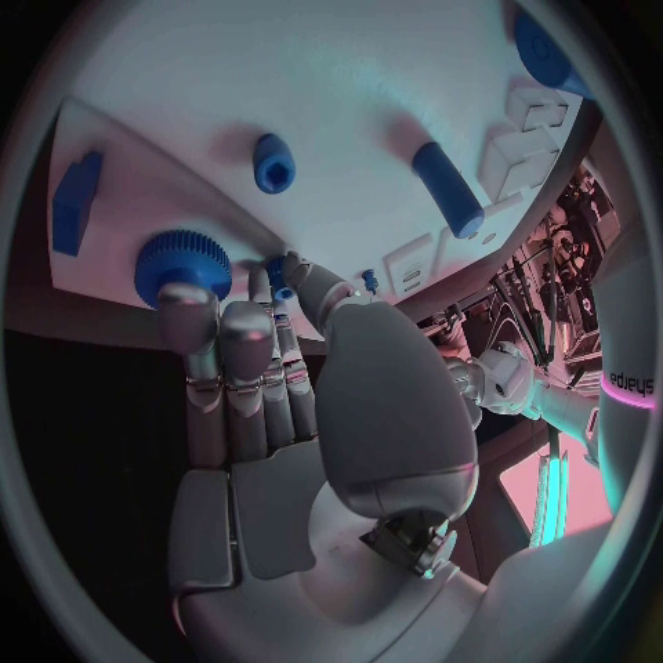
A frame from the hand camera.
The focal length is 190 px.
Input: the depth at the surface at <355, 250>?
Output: Approx. 14.1 cm
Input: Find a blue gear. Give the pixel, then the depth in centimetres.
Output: <181, 261>, 7.7 cm
